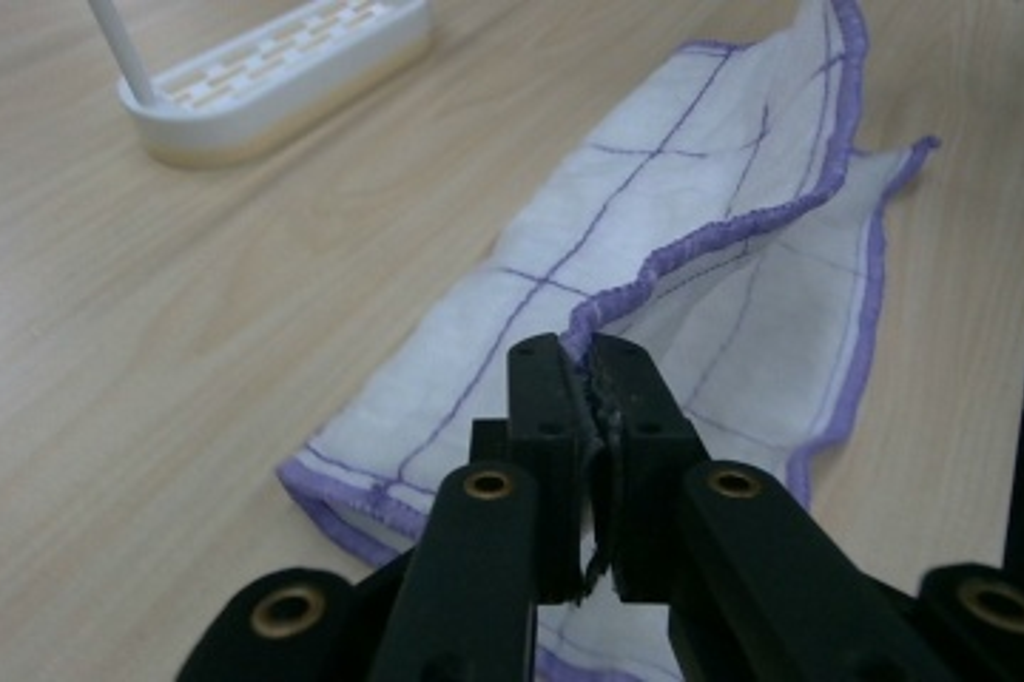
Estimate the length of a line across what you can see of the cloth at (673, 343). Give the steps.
True size ≈ 14.2 cm
Endpoints: (527, 208), (807, 467)
Apparent size = √((807 − 527)² + (467 − 208)²) = 381 px
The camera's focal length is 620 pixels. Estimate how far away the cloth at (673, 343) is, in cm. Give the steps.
Distance from the camera = focal length × true size ÷ apparent size = 620 × 14.2 ÷ 381 = 23.1 cm
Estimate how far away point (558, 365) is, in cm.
9.8
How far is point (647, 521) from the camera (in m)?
0.077
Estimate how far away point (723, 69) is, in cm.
32.4
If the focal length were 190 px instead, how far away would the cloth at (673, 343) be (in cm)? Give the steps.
Distance from the camera = focal length × true size ÷ apparent size = 190 × 14.2 ÷ 381 = 7.1 cm
